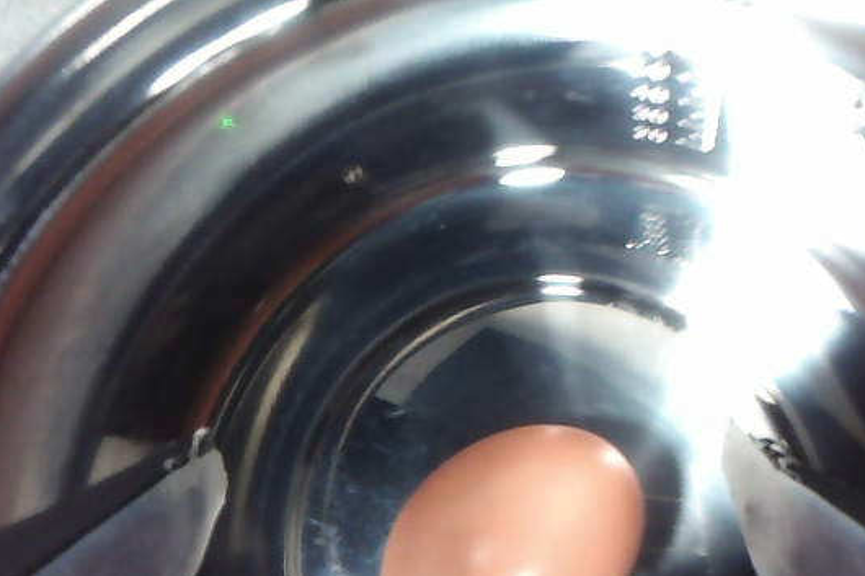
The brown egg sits 13 cm from the camera.
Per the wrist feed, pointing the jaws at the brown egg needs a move down.
